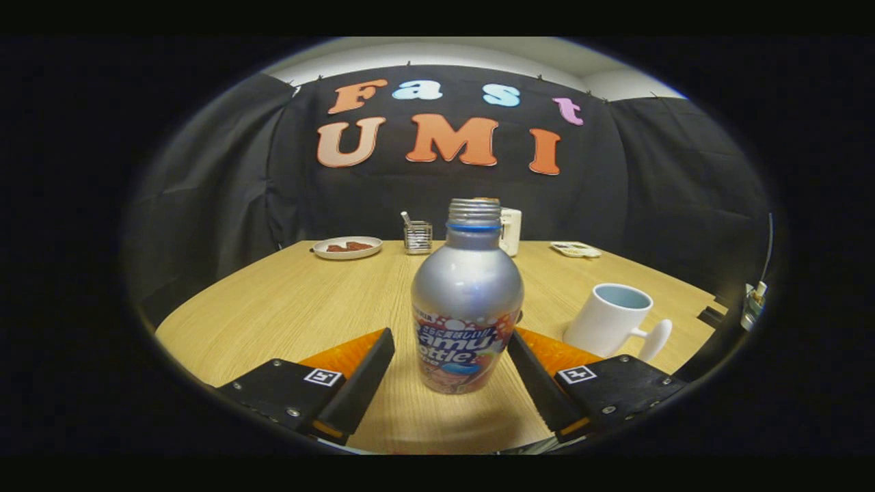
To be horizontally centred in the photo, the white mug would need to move left.
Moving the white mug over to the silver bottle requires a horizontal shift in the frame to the left.
